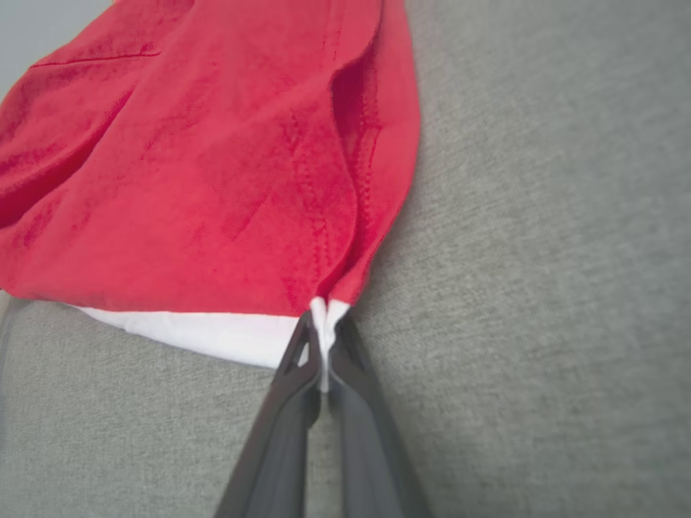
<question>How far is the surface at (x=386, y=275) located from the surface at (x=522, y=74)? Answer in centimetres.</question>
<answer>6.1 centimetres</answer>
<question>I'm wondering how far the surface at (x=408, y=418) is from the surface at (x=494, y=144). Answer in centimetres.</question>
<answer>6.9 centimetres</answer>
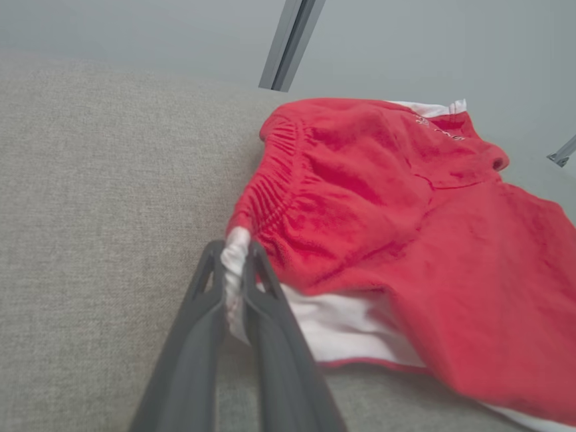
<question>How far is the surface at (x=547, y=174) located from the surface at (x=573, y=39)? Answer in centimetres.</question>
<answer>58.8 centimetres</answer>
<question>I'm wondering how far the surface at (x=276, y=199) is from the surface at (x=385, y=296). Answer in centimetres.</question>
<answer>5.5 centimetres</answer>
